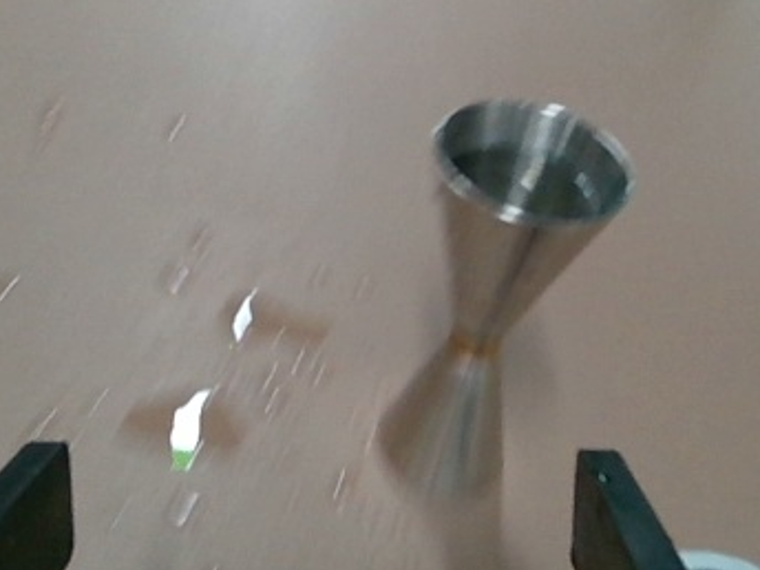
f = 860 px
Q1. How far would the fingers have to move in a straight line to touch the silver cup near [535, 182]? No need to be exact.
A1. 10 cm

